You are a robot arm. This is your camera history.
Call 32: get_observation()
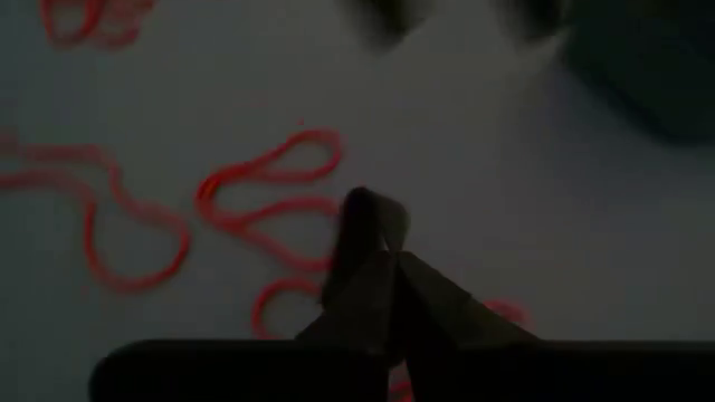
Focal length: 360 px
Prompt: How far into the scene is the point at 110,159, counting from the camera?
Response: about 17.9 cm

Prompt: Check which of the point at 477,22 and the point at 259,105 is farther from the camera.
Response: the point at 477,22

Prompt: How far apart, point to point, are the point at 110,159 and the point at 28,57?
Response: about 10.5 cm

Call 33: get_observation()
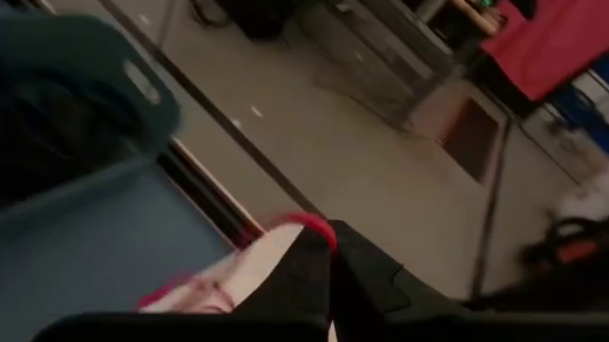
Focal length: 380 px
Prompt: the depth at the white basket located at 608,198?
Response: about 289.1 cm

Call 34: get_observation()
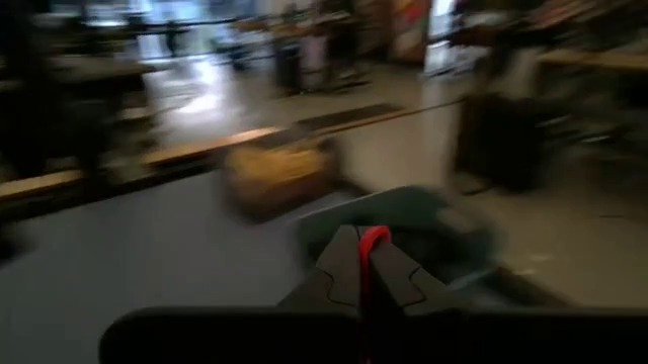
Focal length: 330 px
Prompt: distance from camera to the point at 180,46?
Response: about 384.9 cm

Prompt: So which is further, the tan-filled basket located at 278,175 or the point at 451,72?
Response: the point at 451,72

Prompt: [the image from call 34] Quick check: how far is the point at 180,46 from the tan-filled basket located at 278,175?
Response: about 406.2 cm

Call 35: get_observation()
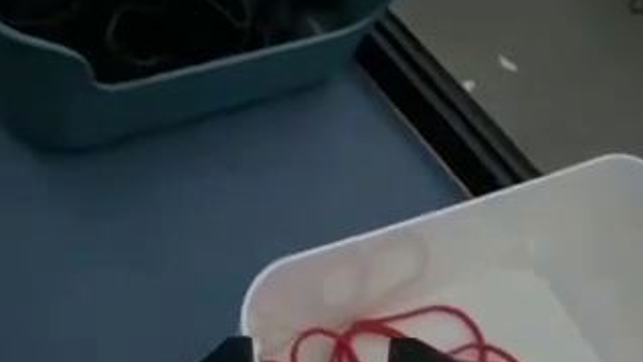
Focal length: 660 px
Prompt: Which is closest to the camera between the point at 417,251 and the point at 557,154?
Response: the point at 417,251

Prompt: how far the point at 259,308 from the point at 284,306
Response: about 2.1 cm

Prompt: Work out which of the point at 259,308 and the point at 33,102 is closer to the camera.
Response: the point at 259,308

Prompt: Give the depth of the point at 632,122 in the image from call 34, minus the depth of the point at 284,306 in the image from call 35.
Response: 189.2 cm

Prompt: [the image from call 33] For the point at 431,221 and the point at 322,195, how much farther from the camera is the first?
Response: about 39.5 cm

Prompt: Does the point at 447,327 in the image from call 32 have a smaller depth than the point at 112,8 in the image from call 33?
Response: yes

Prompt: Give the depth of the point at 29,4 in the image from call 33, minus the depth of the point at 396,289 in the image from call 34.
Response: 31.1 cm

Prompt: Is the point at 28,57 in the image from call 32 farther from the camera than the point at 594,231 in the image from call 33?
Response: no

